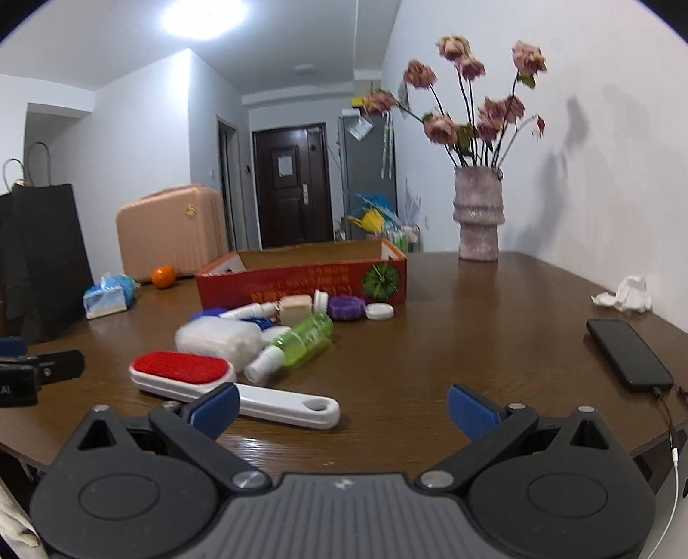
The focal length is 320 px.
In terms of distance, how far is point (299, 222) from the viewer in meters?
4.828

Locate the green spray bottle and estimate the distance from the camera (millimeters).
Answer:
(300, 339), 326 millimeters

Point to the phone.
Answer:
(628, 352)

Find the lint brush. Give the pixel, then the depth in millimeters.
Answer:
[180, 370], 260 millimeters

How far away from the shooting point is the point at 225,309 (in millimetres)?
458

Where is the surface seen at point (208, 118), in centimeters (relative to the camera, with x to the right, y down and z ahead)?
(-149.8, -209.4, 279.6)

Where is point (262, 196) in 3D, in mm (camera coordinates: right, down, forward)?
(-1305, -1770, 4665)

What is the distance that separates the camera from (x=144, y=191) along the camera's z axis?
8.280 ft

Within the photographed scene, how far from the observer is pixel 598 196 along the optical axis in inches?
18.78

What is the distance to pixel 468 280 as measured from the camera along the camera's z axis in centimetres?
57.9

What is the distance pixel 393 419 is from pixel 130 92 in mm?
3761

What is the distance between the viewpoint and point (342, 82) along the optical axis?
3747 mm

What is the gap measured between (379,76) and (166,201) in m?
3.551

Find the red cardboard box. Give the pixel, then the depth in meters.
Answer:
(300,280), 0.443 meters

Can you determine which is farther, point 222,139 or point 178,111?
point 222,139

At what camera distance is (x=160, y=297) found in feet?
2.022

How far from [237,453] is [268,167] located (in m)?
5.029

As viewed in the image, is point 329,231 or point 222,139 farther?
point 329,231

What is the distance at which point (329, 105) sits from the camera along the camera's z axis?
4145mm

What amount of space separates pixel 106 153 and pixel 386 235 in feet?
9.893

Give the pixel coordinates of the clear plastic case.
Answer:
[215,339]

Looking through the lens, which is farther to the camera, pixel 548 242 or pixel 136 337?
pixel 548 242
